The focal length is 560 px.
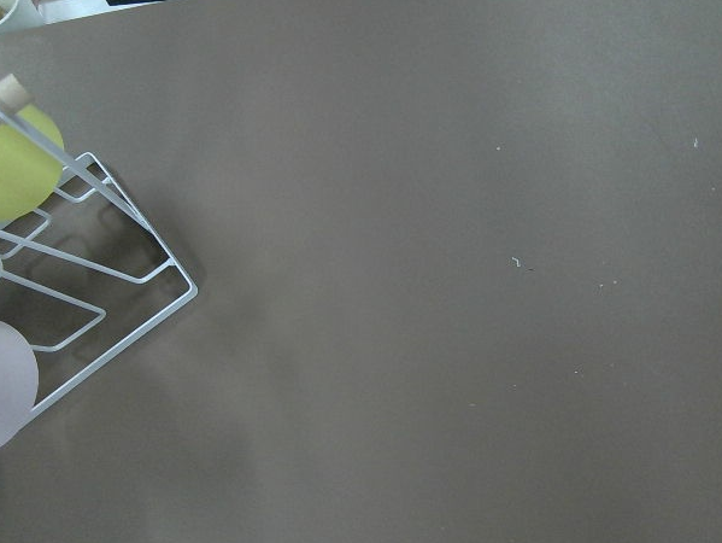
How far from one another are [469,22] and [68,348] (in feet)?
1.26

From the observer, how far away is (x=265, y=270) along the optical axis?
15.59 inches

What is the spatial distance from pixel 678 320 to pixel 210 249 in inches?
12.99

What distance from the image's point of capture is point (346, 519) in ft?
1.18

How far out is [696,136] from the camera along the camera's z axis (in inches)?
16.55

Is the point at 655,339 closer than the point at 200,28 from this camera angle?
Yes

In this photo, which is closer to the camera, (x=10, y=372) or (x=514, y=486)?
(x=10, y=372)

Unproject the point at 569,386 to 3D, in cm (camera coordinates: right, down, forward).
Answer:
(14.0, 7.7, 37.8)

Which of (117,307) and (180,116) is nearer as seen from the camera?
(117,307)

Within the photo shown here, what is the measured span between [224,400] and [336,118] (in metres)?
0.22

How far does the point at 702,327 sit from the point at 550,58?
0.23 meters

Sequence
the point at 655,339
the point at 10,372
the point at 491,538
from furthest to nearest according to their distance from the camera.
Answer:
the point at 655,339
the point at 491,538
the point at 10,372

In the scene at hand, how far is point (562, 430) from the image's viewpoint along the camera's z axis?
0.37 m

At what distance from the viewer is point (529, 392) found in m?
0.38

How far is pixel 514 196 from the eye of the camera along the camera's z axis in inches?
16.12

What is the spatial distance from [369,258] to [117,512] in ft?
0.77

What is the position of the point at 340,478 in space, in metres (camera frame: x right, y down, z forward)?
(-0.013, 0.135, 0.364)

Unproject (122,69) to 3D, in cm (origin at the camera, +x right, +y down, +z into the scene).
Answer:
(-18.4, -15.6, 43.2)

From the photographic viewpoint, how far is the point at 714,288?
394 millimetres

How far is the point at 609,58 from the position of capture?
0.43 m

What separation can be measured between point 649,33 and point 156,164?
1.283 feet

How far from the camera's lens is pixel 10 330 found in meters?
0.30

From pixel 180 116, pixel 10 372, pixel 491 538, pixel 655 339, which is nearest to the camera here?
pixel 10 372
